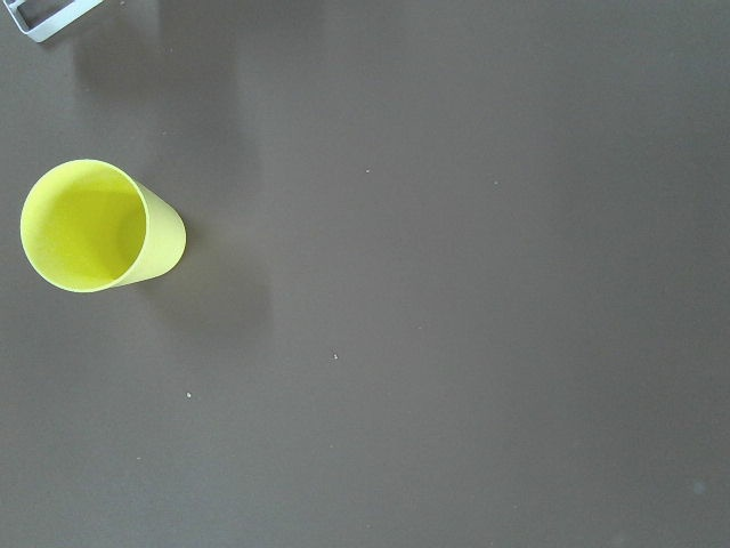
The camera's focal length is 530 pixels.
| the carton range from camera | not found |
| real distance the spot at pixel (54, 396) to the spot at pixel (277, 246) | 19.7 cm |
